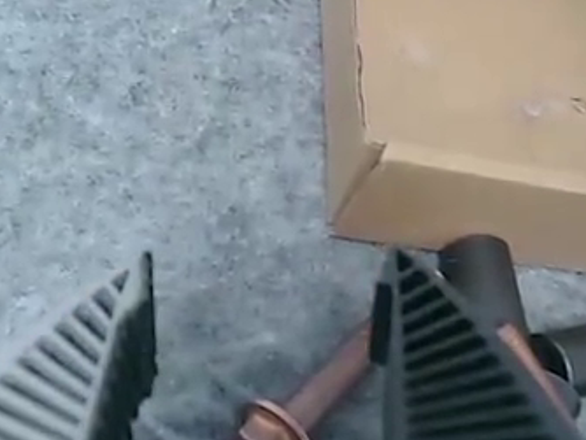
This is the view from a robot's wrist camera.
Q1. Could you estimate how much farther point (148,432) is from the camera than point (421,367)? A rough figure will do. Don't use digits.
A1. Seven centimetres.

Q2. Could you estimate how much farther point (251,142) is from the camera than point (164,325)? A rough figure will do. Don't use digits.
A2. Four centimetres.

Q3. Could you estimate how much farther point (564,297) is from the camera than point (107,398)? A rough figure will do. Don't use digits.
A3. Thirteen centimetres.

Q4. Could you estimate how much farther point (465,63) is from the camera than the cardboard box seen at (514,220)? A rough figure will do. Don't use digits.
A4. Six centimetres.

